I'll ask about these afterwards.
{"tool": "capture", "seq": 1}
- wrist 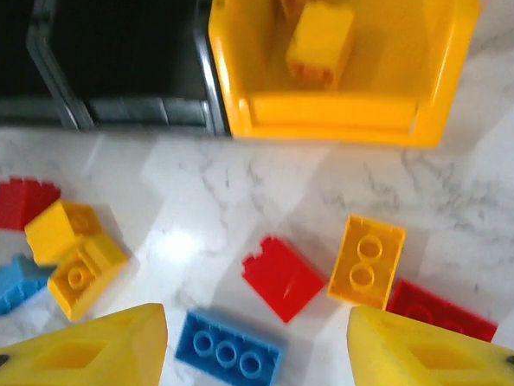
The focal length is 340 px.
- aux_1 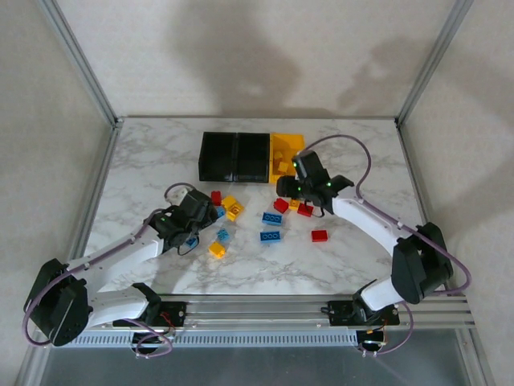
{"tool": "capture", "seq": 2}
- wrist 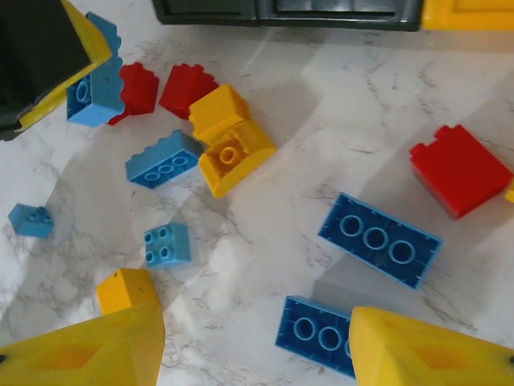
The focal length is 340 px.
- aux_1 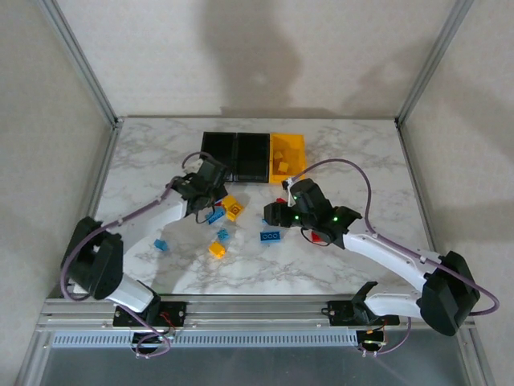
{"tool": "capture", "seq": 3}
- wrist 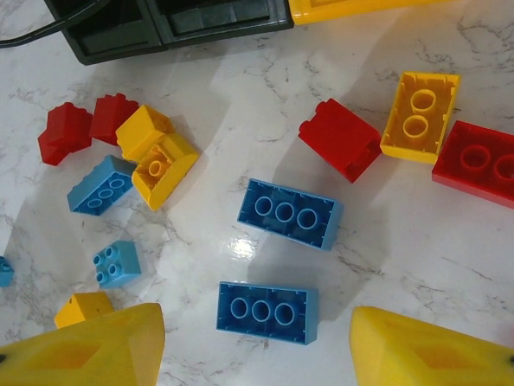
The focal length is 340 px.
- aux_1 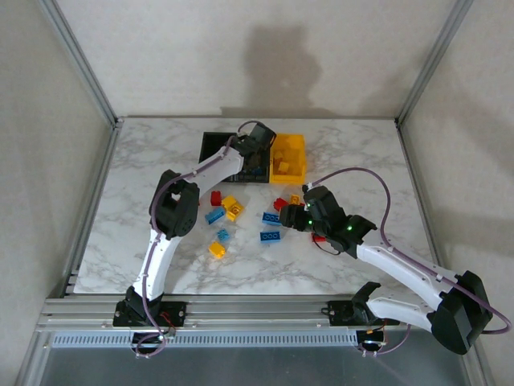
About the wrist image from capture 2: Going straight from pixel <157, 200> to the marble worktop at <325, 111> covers 16.9 cm.
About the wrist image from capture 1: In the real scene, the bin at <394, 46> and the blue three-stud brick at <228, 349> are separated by 22.0 cm, point to point.
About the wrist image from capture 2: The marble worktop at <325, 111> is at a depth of 25.8 cm.
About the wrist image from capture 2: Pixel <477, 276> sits 19.0 cm from the camera.
